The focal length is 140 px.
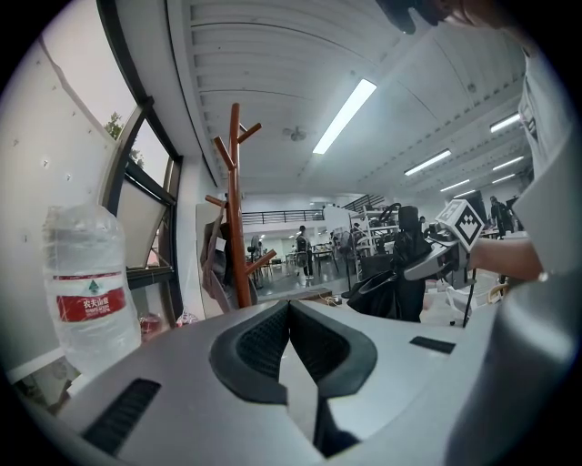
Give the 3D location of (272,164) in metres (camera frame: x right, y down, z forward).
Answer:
(-0.336, -1.370, 2.551)

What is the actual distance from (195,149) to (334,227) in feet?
11.59

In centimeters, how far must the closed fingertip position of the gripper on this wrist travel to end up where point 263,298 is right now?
304.2

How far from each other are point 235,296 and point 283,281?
11.722 ft

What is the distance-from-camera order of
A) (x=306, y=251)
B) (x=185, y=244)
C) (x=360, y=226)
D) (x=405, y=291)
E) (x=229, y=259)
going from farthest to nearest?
(x=306, y=251)
(x=360, y=226)
(x=185, y=244)
(x=229, y=259)
(x=405, y=291)

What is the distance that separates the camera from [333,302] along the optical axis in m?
2.43

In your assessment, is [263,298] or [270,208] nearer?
[263,298]

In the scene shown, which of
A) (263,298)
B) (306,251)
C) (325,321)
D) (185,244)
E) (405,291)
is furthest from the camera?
(306,251)

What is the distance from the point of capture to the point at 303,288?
3.38m

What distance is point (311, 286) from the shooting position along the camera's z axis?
3.48m

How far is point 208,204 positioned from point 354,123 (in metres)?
2.33

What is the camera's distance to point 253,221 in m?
3.86

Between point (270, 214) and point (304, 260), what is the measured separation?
163.9cm

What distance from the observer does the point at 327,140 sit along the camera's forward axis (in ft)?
5.18

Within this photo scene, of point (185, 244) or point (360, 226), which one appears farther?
point (360, 226)

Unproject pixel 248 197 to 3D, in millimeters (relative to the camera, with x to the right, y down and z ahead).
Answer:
(-1201, -1043, 3909)

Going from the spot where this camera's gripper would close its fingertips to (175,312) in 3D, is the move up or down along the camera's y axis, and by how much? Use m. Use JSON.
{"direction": "down", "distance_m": 0.832}

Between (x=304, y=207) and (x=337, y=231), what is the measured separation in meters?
1.21

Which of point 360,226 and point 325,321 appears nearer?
point 325,321

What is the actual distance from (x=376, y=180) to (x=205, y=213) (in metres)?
4.15

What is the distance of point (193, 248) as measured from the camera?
1.34 metres

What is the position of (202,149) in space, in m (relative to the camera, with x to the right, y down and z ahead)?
(-1.225, -1.178, 1.572)

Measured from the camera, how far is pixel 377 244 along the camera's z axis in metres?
2.86

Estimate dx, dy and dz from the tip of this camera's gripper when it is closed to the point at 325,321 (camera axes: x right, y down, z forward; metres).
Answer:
(0.011, -0.006, -0.045)

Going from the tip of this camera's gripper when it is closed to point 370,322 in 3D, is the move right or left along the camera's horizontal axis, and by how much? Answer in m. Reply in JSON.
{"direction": "right", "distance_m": 0.034}

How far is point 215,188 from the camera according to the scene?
99.59 inches

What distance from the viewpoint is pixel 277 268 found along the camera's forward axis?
3.88m
